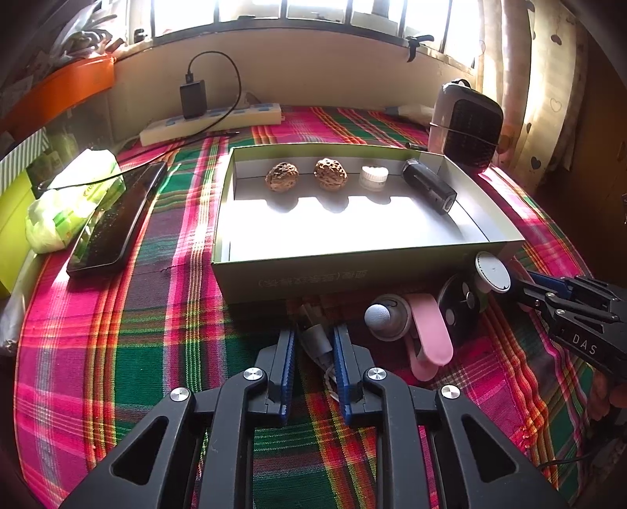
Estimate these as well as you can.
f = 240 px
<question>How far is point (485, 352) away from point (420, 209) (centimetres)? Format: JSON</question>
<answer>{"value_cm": 14.5}</answer>
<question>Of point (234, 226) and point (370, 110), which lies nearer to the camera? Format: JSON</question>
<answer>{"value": "point (234, 226)"}</answer>
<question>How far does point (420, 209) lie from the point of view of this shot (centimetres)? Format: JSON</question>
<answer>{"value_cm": 21.3}</answer>
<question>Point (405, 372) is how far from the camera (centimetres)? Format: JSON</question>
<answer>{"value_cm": 11.7}</answer>
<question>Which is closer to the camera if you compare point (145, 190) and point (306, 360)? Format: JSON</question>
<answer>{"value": "point (306, 360)"}</answer>
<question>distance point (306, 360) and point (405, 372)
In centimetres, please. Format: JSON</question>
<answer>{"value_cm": 5.5}</answer>
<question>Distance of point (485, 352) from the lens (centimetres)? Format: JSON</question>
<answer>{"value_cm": 12.3}</answer>
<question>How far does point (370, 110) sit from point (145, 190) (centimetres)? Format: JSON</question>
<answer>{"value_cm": 52.2}</answer>
